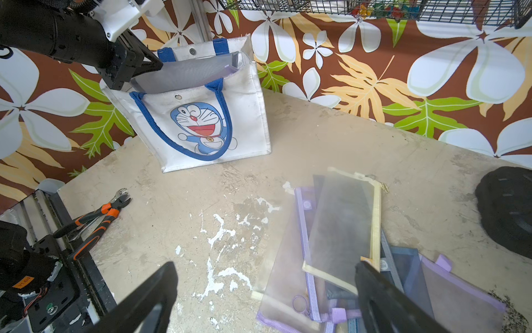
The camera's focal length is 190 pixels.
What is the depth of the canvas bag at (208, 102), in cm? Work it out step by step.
Real size ~ 30.1 cm
Opposite edges: (125, 117), (262, 93)
Apparent size = sqrt((262 - 125)**2 + (117 - 93)**2) = 139 px
Distance = focal length * real size / apparent size = 190 * 30.1 / 139 = 41.1 cm
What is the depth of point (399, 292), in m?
0.073
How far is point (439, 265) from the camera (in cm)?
31.3
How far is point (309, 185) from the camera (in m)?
0.447
